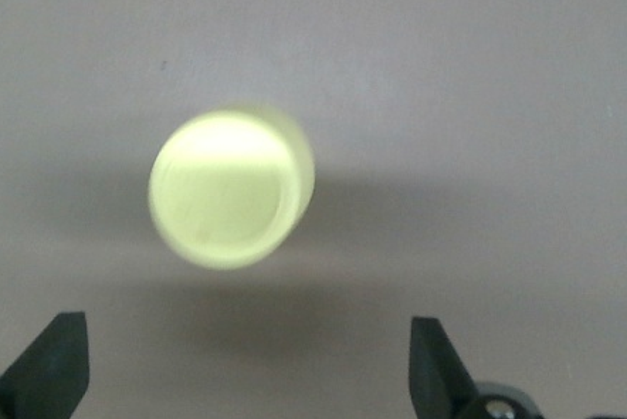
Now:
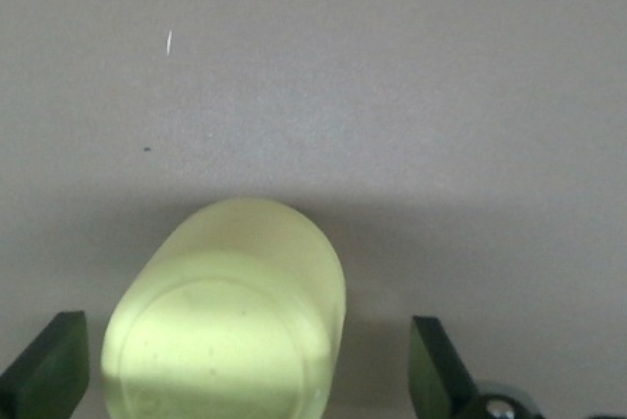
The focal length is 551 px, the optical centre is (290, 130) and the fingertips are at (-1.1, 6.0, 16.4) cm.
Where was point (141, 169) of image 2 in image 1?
[160, 82]
